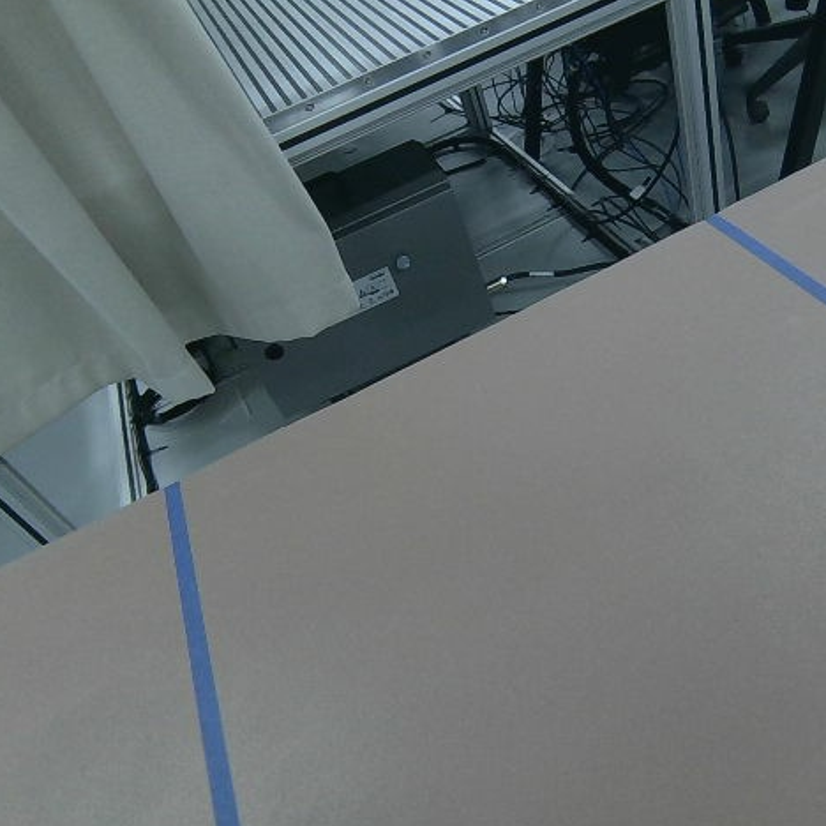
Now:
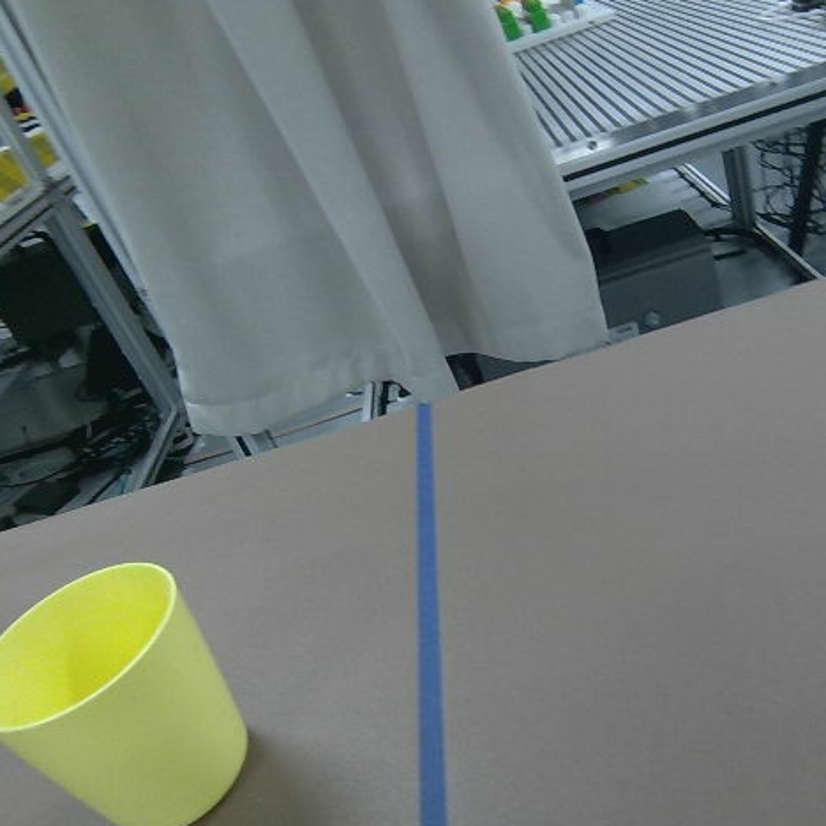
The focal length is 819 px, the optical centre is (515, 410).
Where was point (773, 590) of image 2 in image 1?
[541, 668]
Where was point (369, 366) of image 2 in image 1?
[104, 367]
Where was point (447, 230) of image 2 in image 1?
[164, 214]
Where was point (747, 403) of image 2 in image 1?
[497, 453]
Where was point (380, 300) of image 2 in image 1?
[101, 307]
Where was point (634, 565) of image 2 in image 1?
[413, 660]
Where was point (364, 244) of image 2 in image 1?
[68, 250]
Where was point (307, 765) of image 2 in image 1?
out of view
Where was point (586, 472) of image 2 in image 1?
[354, 553]
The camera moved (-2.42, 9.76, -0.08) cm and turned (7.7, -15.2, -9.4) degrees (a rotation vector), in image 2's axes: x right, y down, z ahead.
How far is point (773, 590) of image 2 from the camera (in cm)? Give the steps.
In image 1: (541, 668)
Lens distortion: small
Without the rotation = (541, 668) rotated by (-7.7, 15.2, 9.4) degrees = (715, 828)
Shift in y = 828 - 590 = 238 px
Pixels from centre = 828 - 410 = 418 px
Depth = (focal length * move down - pixels from centre * move ahead) / shift = (819 * 9.76 - 418 * (-0.08)) / 238 = (7993.44 - (-33.44)) / 238 = 8026.88 / 238 = 33.7 cm
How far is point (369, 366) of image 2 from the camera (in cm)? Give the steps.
In image 1: (104, 367)
Lens distortion: small
Without the rotation = (104, 367) rotated by (-7.7, 15.2, 9.4) degrees = (352, 432)
Shift in y = 432 - 366 = 66 px
Pixels from centre = 432 - 410 = 22 px
Depth = (focal length * move down - pixels from centre * move ahead) / shift = (819 * 9.76 - 22 * (-0.08)) / 66 = (7993.44 - (-1.76)) / 66 = 7995.2 / 66 = 121.1 cm
